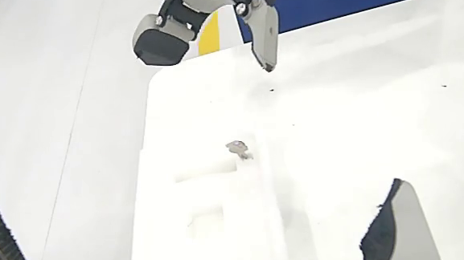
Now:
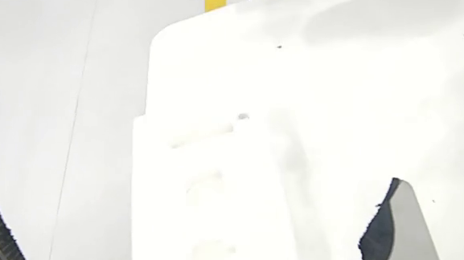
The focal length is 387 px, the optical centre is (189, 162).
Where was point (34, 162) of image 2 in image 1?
[25, 192]
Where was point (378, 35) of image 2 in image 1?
[363, 83]
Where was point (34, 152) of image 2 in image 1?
[25, 183]
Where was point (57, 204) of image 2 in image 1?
[45, 235]
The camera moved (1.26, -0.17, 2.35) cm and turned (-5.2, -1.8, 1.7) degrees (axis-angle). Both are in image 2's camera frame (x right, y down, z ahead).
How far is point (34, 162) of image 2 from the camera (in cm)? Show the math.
Match in image 1: (25, 192)
Lens distortion: small
Without the rotation = (25, 192) rotated by (5.2, 1.8, -1.7) degrees = (40, 161)
Shift in x = 40 − 34 = 6 px, too small to triangulate
Depth ≈ 161.1 cm
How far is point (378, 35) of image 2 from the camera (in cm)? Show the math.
Match in image 1: (363, 83)
Lens distortion: small
Without the rotation = (363, 83) rotated by (5.2, 1.8, -1.7) degrees = (379, 39)
Shift in y = 39 − 35 = 4 px, too small to triangulate
Depth ≈ 55.5 cm
